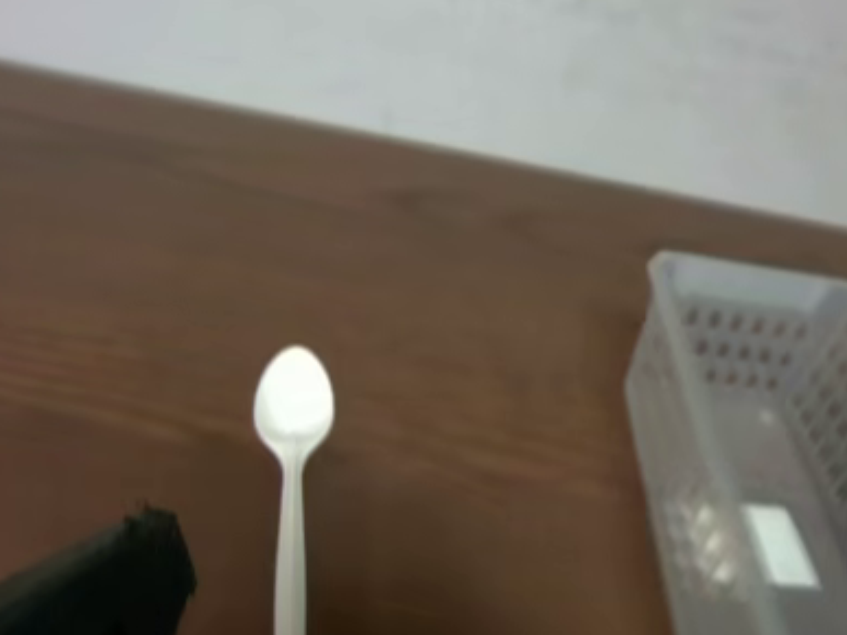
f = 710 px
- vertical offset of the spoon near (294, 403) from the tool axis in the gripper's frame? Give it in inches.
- 5.1 inches down
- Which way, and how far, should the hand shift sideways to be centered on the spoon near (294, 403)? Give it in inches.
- 4.2 inches to the left
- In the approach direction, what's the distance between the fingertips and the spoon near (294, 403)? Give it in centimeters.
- Approx. 22.0 centimeters
